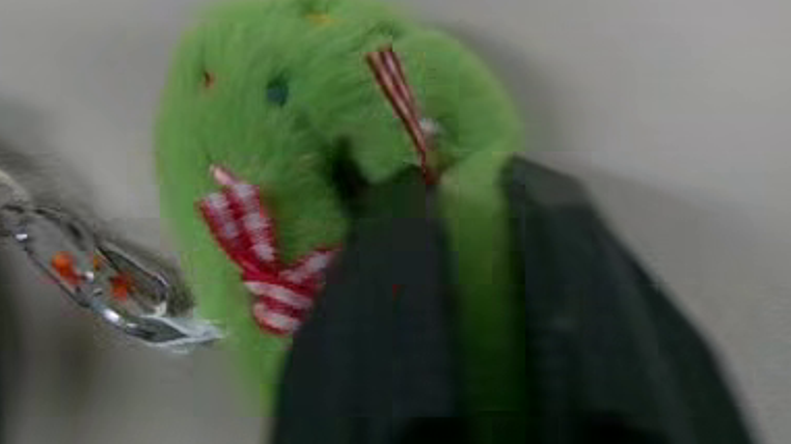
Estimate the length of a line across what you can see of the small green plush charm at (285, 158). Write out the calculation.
True size ≈ 4.1 cm
Edges: (180, 252), (430, 30)
Size in the image = √((430 − 180)² + (252 − 30)²) = 334 px
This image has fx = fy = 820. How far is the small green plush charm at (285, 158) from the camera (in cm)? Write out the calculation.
Depth = focal length × true size ÷ size in the image = 820 × 4.1 ÷ 334 = 10.1 cm
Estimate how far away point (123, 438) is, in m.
0.106
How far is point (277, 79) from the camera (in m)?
0.100
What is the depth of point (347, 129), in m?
0.098
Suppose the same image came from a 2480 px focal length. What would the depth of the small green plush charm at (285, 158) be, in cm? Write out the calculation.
Depth = focal length × true size ÷ size in the image = 2480 × 4.1 ÷ 334 = 30.4 cm
